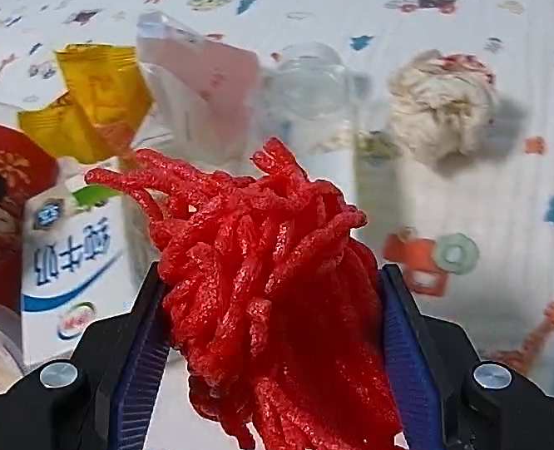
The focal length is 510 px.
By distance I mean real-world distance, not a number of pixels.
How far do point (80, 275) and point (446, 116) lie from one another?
182 millimetres

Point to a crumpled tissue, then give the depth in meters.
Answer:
(445, 105), 0.216 meters

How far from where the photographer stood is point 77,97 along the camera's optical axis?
270 mm

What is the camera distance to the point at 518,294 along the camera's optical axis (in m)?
0.201

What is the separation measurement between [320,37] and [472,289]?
0.223 meters

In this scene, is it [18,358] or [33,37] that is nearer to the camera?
[18,358]

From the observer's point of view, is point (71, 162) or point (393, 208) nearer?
point (393, 208)

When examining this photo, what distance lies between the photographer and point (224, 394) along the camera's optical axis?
0.353 feet

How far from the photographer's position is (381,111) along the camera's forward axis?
28.9 centimetres

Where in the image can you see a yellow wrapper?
(96, 109)

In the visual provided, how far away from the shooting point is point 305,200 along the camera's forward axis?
0.115m

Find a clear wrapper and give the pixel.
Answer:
(204, 84)

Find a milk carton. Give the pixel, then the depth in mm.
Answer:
(75, 267), 229 mm

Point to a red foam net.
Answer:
(270, 275)

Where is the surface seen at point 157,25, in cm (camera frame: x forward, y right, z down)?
(24.7, -6.3, -10.3)

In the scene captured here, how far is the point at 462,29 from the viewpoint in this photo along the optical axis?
311 mm

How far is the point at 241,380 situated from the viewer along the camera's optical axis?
106mm

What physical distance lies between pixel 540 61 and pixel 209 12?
0.923 ft

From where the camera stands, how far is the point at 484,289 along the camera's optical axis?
20.8cm

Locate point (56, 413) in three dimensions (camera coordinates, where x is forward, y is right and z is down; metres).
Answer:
(0.071, -0.034, 0.030)

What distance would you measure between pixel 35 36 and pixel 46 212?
14.74 inches

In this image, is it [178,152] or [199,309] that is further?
[178,152]
